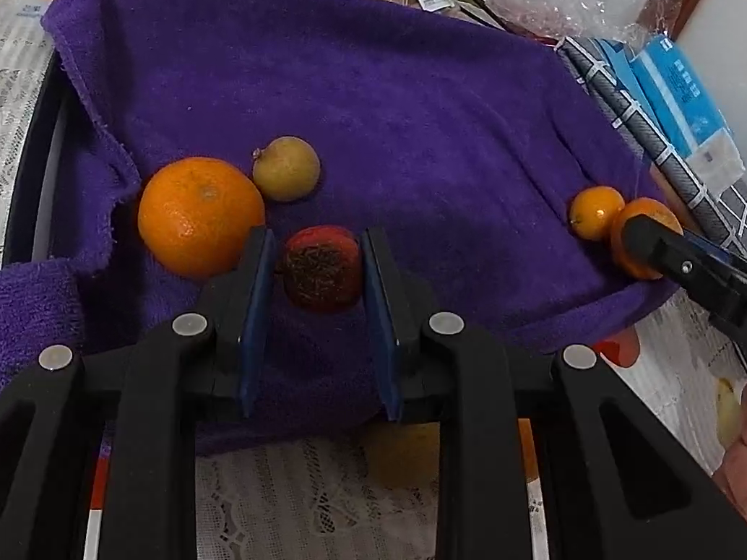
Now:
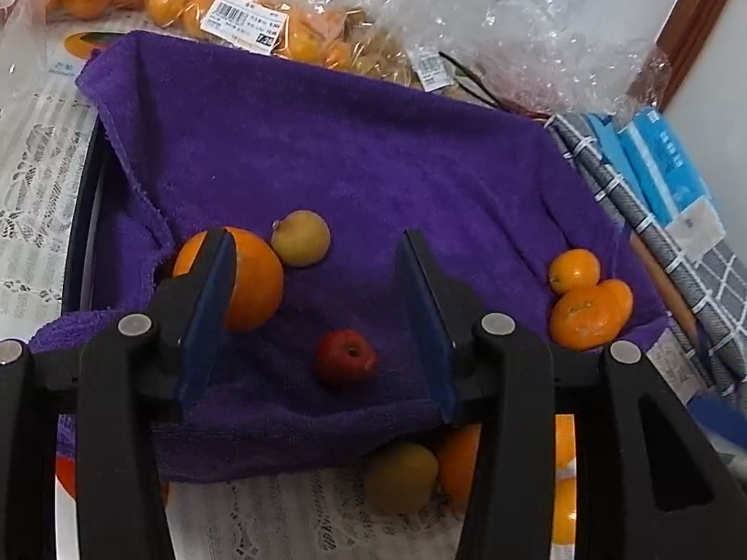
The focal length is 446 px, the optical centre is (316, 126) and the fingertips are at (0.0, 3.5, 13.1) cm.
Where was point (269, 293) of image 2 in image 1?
[246, 230]
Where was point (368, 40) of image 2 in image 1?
out of view
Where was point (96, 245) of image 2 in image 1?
[57, 188]
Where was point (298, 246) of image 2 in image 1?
[283, 177]
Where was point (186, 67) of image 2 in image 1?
out of view
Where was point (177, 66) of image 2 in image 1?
out of view
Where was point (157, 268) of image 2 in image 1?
[115, 208]
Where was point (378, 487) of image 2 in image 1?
[380, 460]
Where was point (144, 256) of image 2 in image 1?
[105, 196]
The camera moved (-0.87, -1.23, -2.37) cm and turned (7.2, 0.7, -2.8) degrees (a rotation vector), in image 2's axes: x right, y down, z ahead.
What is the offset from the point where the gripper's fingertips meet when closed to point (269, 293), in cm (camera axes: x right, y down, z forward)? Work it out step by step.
Same point in image 1: (246, 230)
Lens distortion: small
Without the rotation = (246, 230) rotated by (-7.2, -0.7, 2.8) degrees = (231, 288)
Parallax in x = 231 - 269 = -38 px
Pixels from centre = 231 - 316 = -85 px
Depth = (focal length * move right - pixels from centre * move ahead) / parallax = (446 * (-0.87) - (-85) * (-2.37)) / (-38) = (-388.02 - 201.45) / (-38) = -589.47 / (-38) = 15.5 cm
Right of the camera ~ -1.7 cm
Down from the camera ~ 6.2 cm
From the fingertips = (right, down, depth) - fingertips = (-1.7, 6.2, 15.5) - (0.0, 3.5, 13.1) = (-1.7, 2.7, 2.4) cm
Between the fingers? no
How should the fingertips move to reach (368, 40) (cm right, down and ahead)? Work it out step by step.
Same point in image 1: out of view, so can't triangulate
Estimated depth ~ 36.4 cm
Right of the camera = (x - centre x) * depth / focal length = (368 - 316) * 36.4 / 446 = 4.2 cm
Down from the camera = (y - centre y) * depth / focal length = (40 - 126) * 36.4 / 446 = -7.0 cm
From the fingertips = (right, down, depth) - fingertips = (4.2, -7.0, 36.4) - (0.0, 3.5, 13.1) = (4.2, -10.5, 23.3) cm
Between the fingers? no
